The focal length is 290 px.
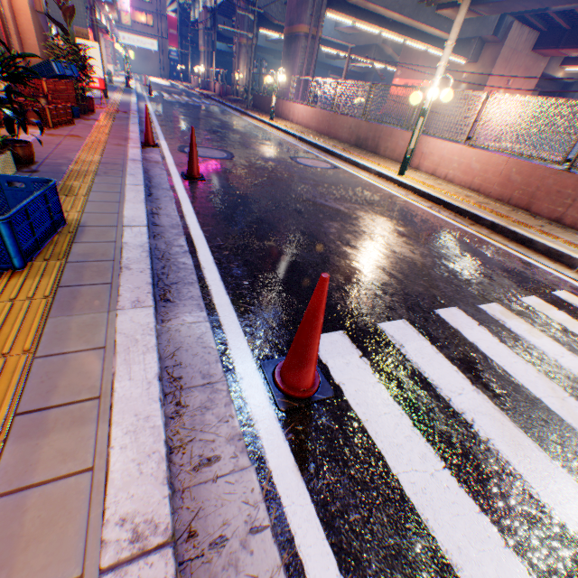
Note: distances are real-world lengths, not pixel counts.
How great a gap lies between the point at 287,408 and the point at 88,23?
2260 cm

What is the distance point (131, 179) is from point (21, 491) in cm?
408

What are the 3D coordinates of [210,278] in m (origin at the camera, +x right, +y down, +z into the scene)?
(-0.76, -0.10, 2.81)

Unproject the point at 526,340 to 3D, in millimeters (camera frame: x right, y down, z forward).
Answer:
(2333, 511, 2844)

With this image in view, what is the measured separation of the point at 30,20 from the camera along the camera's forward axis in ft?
20.8

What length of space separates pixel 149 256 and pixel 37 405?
58.3 inches

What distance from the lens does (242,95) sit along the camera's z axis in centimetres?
2903

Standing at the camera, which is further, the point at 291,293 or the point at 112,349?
the point at 291,293

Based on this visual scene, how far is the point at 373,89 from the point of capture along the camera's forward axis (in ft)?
35.9

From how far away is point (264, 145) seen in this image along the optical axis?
33.0 ft

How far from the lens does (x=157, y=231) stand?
11.1ft

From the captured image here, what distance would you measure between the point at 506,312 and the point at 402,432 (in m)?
2.34

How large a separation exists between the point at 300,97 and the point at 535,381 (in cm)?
2281

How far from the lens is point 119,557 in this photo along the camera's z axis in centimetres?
98

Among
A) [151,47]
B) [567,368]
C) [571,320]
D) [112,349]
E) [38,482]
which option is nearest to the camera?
[38,482]

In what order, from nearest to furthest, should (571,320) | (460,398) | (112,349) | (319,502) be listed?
(319,502)
(112,349)
(460,398)
(571,320)

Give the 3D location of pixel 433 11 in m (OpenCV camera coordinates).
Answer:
(10.04, -19.35, 20.14)

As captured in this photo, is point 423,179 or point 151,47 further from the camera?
point 151,47

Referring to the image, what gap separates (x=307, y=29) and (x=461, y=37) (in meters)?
12.8

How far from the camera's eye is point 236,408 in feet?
5.67

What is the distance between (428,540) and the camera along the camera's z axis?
1345 millimetres

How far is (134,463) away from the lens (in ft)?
3.98
